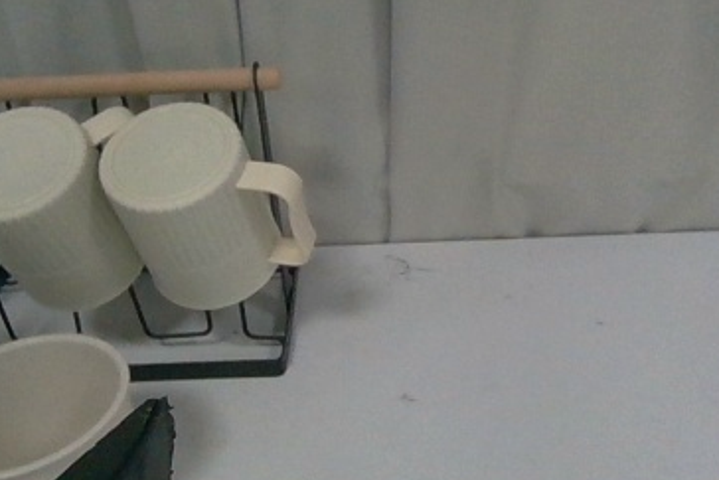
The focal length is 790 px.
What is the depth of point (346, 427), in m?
0.454
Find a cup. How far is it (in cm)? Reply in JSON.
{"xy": [184, 186], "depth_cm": 39.6}
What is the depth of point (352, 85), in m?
0.532
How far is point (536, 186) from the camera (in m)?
0.595
